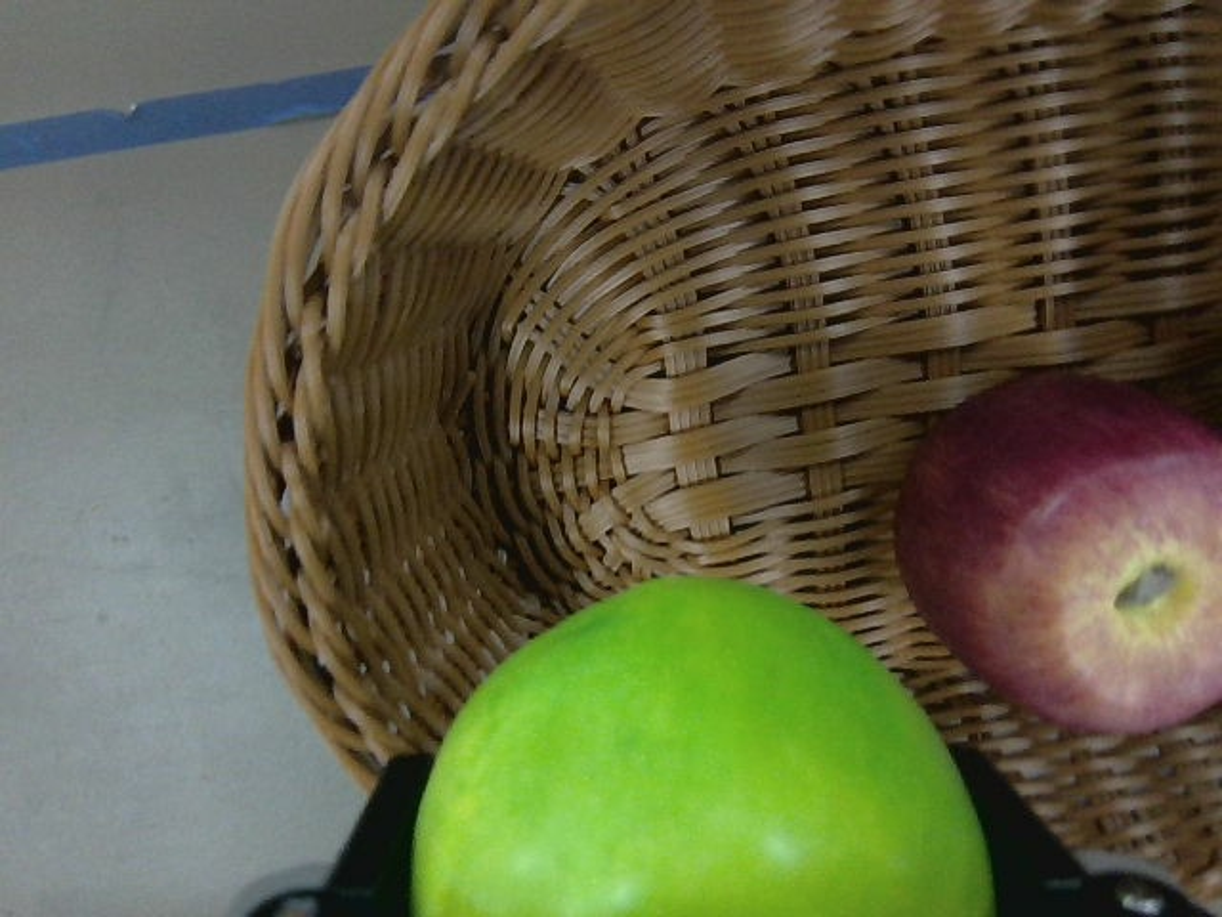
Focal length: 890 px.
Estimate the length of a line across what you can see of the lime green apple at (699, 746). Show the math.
Real size ≈ 7.4 cm
Edges: (442, 746), (944, 746)
Apparent size = 944 - 442 = 502 px
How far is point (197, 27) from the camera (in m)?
0.207
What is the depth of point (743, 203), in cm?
21.7
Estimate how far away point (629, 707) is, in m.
0.119
